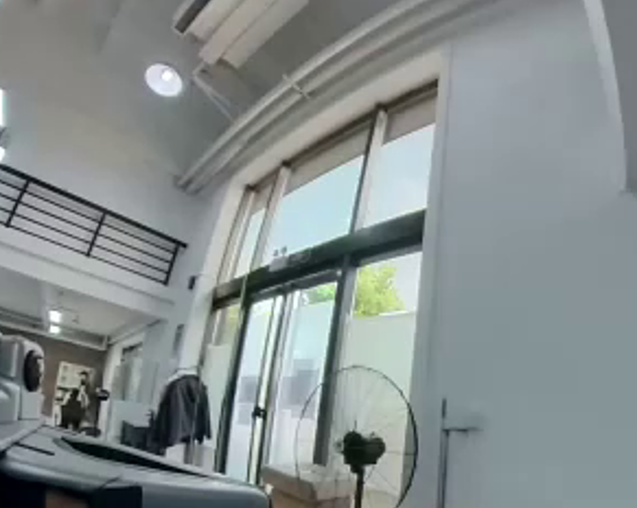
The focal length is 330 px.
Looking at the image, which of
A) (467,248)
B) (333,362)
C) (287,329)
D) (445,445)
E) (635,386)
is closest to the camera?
(635,386)

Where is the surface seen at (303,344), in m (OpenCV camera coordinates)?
(-0.146, 0.742, 2.758)

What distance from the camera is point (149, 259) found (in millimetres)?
5097

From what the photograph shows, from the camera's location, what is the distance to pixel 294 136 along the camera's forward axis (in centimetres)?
427.2

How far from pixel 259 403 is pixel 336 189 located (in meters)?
2.169

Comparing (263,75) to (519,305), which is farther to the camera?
(263,75)

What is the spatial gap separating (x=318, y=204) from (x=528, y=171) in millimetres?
2243

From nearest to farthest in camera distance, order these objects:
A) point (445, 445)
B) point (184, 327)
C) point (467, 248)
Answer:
1. point (445, 445)
2. point (467, 248)
3. point (184, 327)

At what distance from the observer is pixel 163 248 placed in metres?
5.265

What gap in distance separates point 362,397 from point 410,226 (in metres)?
1.247

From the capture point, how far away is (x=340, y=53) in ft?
11.152

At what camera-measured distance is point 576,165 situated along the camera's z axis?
56.13 inches

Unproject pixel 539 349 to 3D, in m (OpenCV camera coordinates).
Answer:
(0.927, 0.364, 1.158)

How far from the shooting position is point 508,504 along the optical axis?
3.025 feet

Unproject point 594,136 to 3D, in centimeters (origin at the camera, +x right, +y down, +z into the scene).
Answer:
(137.4, -73.6, 142.1)

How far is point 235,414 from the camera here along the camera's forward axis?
10.261 feet

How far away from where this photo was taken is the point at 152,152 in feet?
17.356

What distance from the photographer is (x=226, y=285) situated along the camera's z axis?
4248 mm

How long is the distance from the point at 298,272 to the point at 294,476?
190.5cm

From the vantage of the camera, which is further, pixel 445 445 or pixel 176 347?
pixel 176 347

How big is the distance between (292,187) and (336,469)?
10.695ft

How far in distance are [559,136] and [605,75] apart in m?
0.528

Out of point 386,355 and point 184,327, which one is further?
point 184,327
